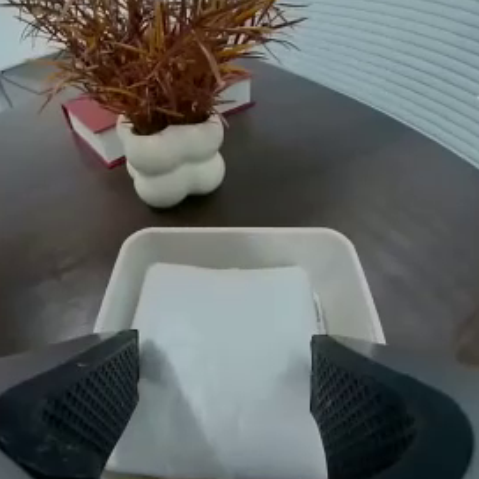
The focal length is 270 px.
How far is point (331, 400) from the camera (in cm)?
7.3
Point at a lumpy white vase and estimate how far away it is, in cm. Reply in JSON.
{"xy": [175, 162], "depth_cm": 23.9}
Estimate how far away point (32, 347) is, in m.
0.17
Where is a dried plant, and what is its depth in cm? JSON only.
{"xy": [152, 37], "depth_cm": 15.9}
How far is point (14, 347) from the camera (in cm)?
16.7
